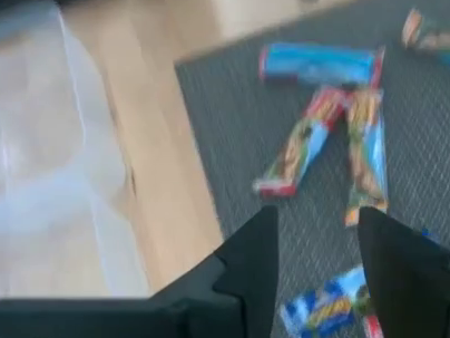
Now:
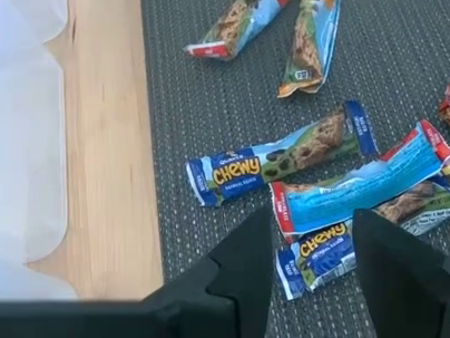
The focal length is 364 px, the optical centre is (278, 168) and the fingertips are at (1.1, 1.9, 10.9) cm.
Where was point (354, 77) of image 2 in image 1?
[410, 193]
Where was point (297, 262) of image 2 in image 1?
out of view
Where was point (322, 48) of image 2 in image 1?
[377, 169]
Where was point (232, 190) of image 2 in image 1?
[327, 329]
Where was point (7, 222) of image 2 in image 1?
out of view
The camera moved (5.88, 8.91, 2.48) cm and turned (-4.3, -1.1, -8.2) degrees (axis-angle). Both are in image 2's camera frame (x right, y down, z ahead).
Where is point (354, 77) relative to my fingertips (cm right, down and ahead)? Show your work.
Match in image 1: (410, 193)
Lens distortion: small
With the camera's turn undone = (410, 193) rotated by (4.3, 1.1, 8.2) degrees = (414, 185)
Shift in y = 185 - 77 = 108 px
Pixels from centre = 185 - 168 = 17 px
Depth = (focal length * move down - pixels from centre * move ahead) / shift = (364 * 8.91 - 17 * 2.48) / 108 = (3243.24 - 42.16) / 108 = 3201.08 / 108 = 29.6 cm
Right of the camera = (x - centre x) * depth / focal length = (354 - 278) * 29.6 / 364 = 6.2 cm
Down from the camera = (y - centre y) * depth / focal length = (77 - 168) * 29.6 / 364 = -7.4 cm
From the fingertips = (right, down, depth) - fingertips = (6.2, -7.4, 29.6) - (1.1, 1.9, 10.9) = (5.1, -9.3, 18.7) cm
Between the fingers? no
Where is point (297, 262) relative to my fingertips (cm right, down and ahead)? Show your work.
Match in image 1: out of view, so can't triangulate
Depth ≈ 22.8 cm
Right of the camera = (x - centre x) * depth / focal length = (297 - 278) * 22.8 / 364 = 1.2 cm
Down from the camera = (y - centre y) * depth / focal length = (262 - 168) * 22.8 / 364 = 5.9 cm
From the fingertips = (right, down, depth) - fingertips = (1.2, 5.9, 22.8) - (1.1, 1.9, 10.9) = (0.1, 4.0, 11.9) cm
Between the fingers? no
